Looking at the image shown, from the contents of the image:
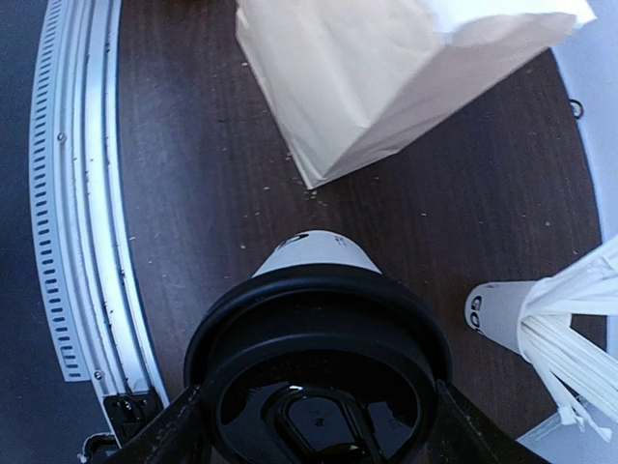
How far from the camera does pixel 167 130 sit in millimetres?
320

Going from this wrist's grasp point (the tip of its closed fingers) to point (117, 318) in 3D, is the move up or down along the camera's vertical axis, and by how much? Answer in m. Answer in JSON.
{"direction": "down", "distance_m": 0.040}

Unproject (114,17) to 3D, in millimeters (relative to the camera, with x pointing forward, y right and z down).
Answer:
(312, -262, -278)

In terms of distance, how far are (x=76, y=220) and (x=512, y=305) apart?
46.2 cm

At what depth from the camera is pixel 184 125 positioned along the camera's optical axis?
32.4cm

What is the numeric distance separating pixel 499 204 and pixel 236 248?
332mm

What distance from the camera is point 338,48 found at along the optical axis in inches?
5.64

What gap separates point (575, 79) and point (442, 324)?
52.0cm

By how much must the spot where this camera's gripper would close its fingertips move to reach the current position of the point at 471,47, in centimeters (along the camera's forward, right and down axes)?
(0.5, 5.6, -12.1)

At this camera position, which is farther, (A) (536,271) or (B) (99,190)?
(A) (536,271)

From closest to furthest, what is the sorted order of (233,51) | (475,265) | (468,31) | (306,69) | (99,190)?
1. (468,31)
2. (306,69)
3. (99,190)
4. (233,51)
5. (475,265)

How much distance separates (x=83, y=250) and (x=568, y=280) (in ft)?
1.61

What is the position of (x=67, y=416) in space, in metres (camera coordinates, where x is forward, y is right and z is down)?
(0.272, -0.298, 0.225)

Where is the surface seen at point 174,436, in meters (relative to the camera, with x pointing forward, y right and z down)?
(0.066, -0.035, 0.052)

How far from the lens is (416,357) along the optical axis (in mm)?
82

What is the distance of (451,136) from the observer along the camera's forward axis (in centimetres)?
37.6

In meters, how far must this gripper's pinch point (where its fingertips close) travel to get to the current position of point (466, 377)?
0.36

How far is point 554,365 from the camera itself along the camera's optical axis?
0.773 feet

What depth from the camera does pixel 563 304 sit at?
0.24 meters

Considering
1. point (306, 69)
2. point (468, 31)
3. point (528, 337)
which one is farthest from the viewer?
point (528, 337)

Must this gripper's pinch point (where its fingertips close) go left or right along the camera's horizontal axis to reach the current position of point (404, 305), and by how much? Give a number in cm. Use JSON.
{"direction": "right", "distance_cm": 2.4}

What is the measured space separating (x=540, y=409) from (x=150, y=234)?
0.61 metres

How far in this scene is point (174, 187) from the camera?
1.045ft

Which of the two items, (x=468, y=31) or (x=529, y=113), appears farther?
(x=529, y=113)

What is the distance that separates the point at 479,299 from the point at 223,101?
365mm

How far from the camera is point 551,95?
422 millimetres
